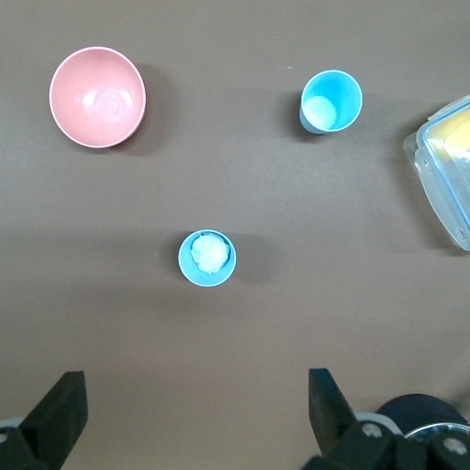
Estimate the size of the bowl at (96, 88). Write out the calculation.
Real span ~ 13.6 cm
Opposite edges: (97, 46), (97, 147)
Apparent span = 147 - 46 = 101 px
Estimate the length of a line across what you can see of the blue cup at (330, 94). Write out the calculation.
Real span ~ 8.7 cm
Opposite edges: (330, 70), (330, 131)
Apparent span = 131 - 70 = 61 px
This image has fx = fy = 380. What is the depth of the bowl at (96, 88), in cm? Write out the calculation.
Distance = focal length * real span / apparent span = 380 * 13.6 / 101 = 51.2 cm
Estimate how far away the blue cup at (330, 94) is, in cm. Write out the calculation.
Distance = focal length * real span / apparent span = 380 * 8.7 / 61 = 54.2 cm
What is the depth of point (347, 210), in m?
0.568
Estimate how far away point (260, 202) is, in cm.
57.2
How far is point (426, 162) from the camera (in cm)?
49.2
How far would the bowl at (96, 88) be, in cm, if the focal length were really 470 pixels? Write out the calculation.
Distance = focal length * real span / apparent span = 470 * 13.6 / 101 = 63.3 cm
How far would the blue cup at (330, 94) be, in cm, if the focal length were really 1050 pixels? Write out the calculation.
Distance = focal length * real span / apparent span = 1050 * 8.7 / 61 = 149.8 cm
